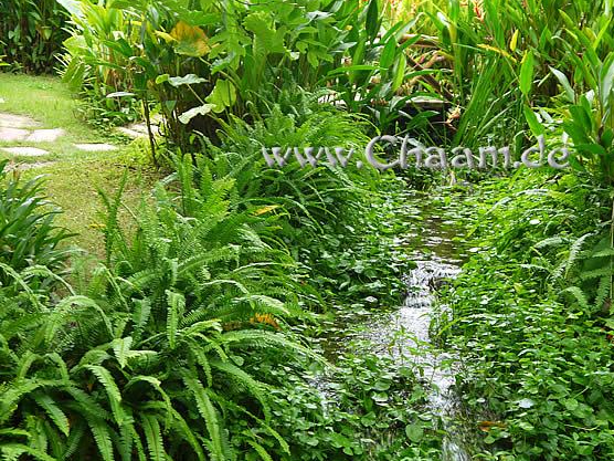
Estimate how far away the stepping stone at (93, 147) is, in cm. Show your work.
Edge pixels: (75, 147), (117, 147)
Actual size ≈ 30.8 cm
Size in the image = 117 − 75 = 42 px
Focal length ≈ 800 px
Distance from the camera = focal length × actual size / size in the image = 800 × 30.8 / 42 = 586.7 cm
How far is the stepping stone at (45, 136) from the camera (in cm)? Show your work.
Edge pixels: (28, 136), (62, 135)
Actual size ≈ 25.9 cm
Size in the image = √((62 − 28)² + (136 − 135)²) = 34 px
Distance from the camera = focal length × actual size / size in the image = 800 × 25.9 / 34 = 609.4 cm
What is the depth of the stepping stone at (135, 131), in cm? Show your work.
Edge pixels: (120, 131), (158, 126)
Actual size ≈ 31.4 cm
Size in the image = √((158 − 120)² + (131 − 126)²) = 38 px
Distance from the camera = focal length × actual size / size in the image = 800 × 31.4 / 38 = 661.1 cm
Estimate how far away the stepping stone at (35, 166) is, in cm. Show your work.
Edge pixels: (10, 166), (54, 164)
Actual size ≈ 27.6 cm
Size in the image = √((54 − 10)² + (166 − 164)²) = 44 px
Distance from the camera = focal length × actual size / size in the image = 800 × 27.6 / 44 = 501.8 cm
